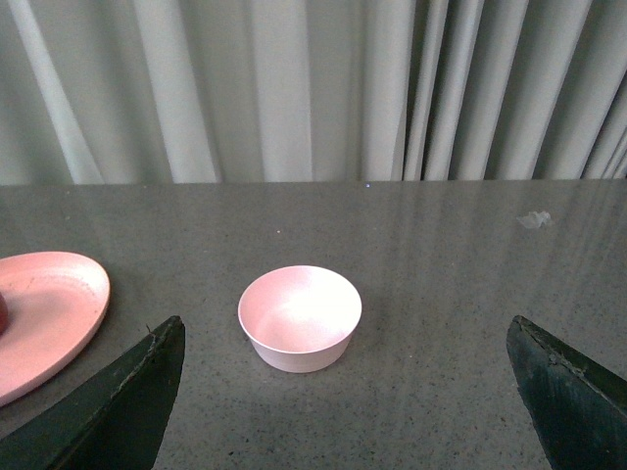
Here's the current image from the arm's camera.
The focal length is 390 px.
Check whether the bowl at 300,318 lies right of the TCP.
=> No.
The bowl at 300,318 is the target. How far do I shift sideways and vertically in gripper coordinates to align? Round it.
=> 2 cm to the left, 22 cm down.
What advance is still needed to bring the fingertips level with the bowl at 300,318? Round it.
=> Around 25 cm.
